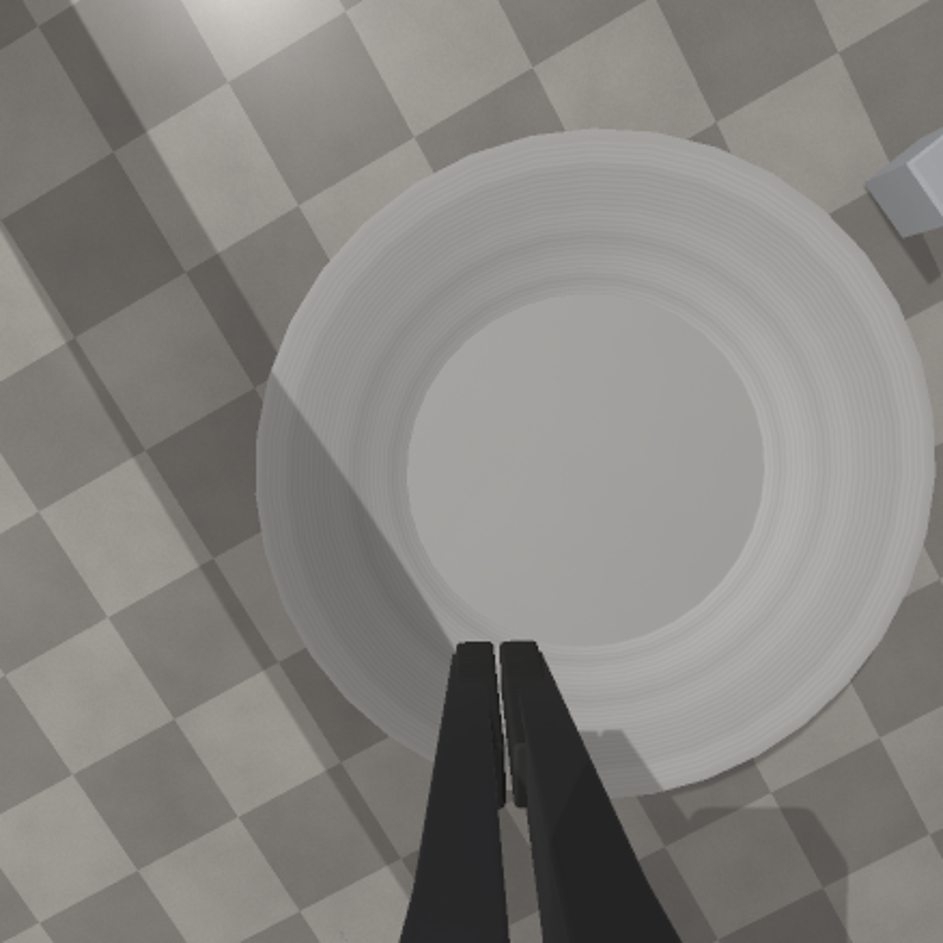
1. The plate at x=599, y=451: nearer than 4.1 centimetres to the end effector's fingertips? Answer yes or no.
No.
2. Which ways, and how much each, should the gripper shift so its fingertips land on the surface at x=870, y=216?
12.1 centimetres to the right, 10.0 centimetres up and 9.5 centimetres forward.
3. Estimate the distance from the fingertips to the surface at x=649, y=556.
10.8 centimetres.
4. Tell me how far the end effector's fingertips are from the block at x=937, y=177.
18.0 centimetres.
